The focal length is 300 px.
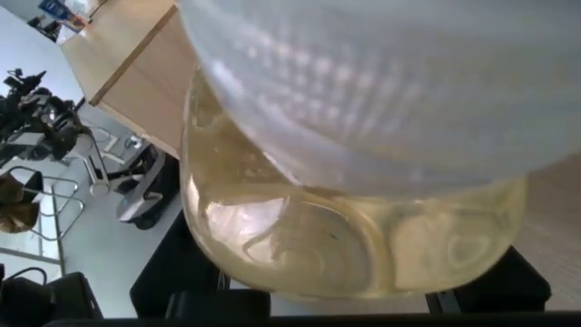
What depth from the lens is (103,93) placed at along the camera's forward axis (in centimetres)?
72.6

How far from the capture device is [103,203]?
8.078ft

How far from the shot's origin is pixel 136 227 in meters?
2.050

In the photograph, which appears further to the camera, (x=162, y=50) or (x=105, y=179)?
(x=105, y=179)

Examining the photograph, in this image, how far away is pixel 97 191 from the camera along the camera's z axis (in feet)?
5.857

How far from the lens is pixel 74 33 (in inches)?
56.64

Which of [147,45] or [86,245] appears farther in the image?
[86,245]

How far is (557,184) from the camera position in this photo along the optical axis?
13.32 inches

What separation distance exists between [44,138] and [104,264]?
1072mm

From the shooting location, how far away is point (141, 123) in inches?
31.57

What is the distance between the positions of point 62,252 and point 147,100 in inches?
95.52

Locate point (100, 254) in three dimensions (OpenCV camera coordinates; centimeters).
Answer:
(-137.5, 67.5, 212.5)

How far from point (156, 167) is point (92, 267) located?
0.945 meters

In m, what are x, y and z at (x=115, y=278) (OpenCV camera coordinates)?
(-1.130, 0.758, 1.903)

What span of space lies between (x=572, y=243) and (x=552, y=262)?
2.8cm

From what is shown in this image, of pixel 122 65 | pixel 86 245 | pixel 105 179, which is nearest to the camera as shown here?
pixel 122 65

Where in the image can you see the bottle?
(364, 209)

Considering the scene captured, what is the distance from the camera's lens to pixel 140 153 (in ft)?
6.843
